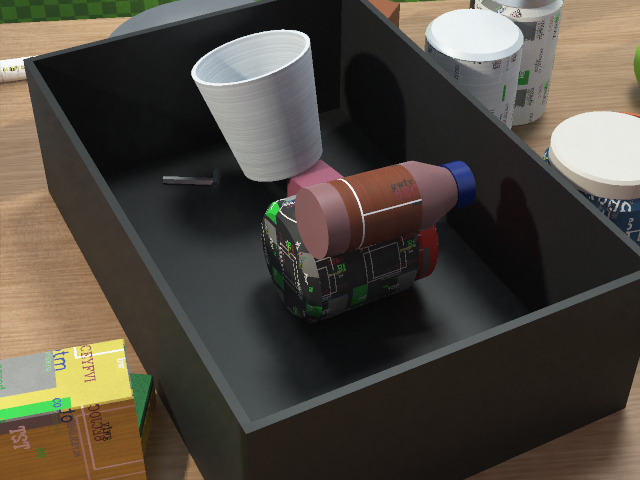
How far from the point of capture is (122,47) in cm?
82.6

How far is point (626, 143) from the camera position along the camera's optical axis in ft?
2.36

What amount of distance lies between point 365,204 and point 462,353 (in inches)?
4.98

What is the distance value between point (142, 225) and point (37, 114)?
11.1 cm

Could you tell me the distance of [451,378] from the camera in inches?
23.71

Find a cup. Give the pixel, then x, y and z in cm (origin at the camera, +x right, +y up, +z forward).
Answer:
[265,104], at (-3.8, 9.5, 79.3)

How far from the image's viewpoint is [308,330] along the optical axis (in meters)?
0.76

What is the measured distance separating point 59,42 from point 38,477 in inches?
24.57

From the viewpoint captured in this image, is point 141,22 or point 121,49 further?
point 141,22

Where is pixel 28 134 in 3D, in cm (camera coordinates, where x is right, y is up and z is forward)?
(-24.2, 8.8, 93.6)

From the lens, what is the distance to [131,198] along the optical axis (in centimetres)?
86.8

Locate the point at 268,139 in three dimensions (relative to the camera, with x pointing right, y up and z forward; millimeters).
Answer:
(-37, 72, 812)

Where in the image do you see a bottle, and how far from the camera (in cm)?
[380, 205], 68.1 cm

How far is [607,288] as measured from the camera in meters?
0.63

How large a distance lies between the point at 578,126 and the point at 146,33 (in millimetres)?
321

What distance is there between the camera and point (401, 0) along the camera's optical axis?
1421 mm

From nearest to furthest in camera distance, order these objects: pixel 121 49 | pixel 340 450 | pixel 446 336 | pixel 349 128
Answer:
pixel 340 450, pixel 446 336, pixel 121 49, pixel 349 128

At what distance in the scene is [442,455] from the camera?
64.6cm

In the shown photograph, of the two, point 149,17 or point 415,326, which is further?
point 149,17
